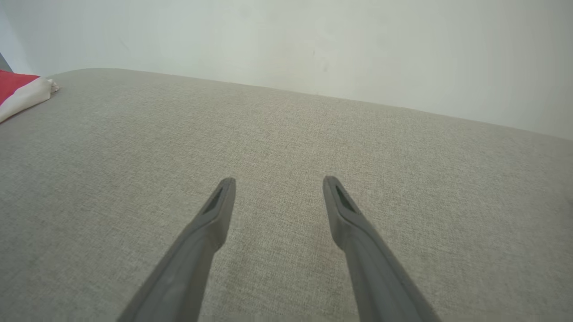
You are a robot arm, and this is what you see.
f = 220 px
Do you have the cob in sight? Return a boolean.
false
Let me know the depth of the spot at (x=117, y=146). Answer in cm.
about 20.5 cm
